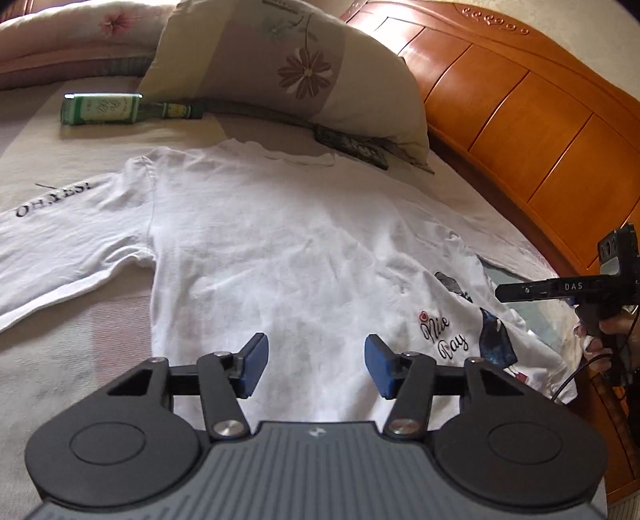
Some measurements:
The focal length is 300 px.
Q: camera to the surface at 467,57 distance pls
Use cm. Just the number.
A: 77.6
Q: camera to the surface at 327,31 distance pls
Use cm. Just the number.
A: 46.3
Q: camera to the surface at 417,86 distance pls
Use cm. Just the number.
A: 63.2
